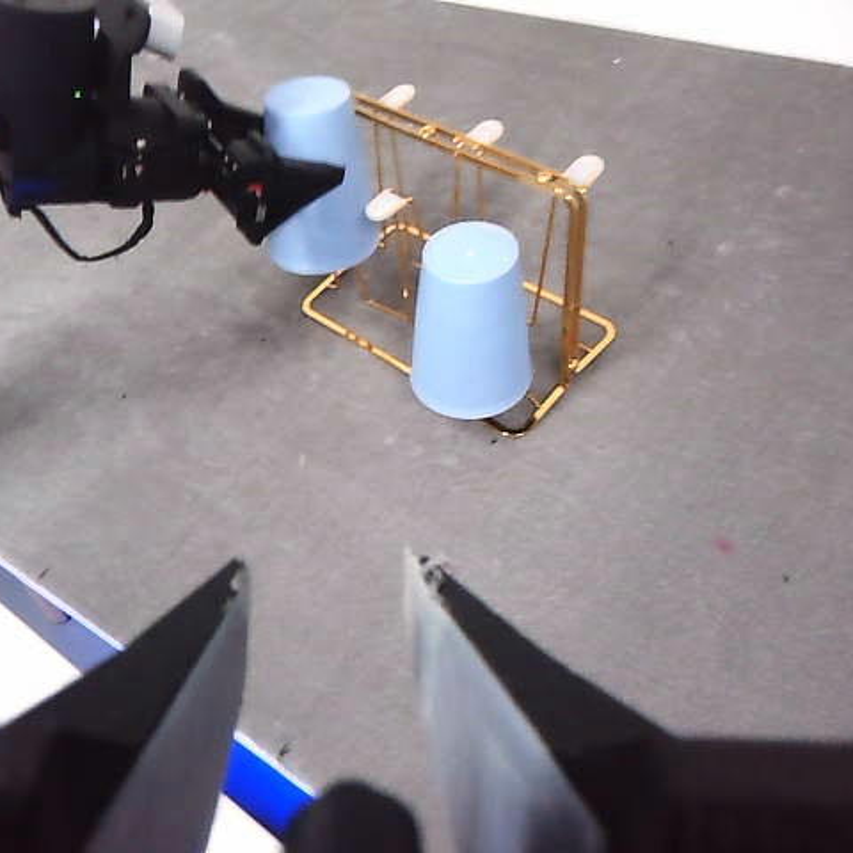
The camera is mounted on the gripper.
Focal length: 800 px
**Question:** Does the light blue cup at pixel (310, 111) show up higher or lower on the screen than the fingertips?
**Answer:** higher

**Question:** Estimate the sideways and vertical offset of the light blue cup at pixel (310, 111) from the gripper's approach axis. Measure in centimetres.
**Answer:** left 1.8 centimetres; up 7.3 centimetres

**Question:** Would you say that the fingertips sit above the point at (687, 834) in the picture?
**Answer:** yes

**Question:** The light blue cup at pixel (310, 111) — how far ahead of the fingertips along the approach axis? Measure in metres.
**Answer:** approximately 0.402 metres

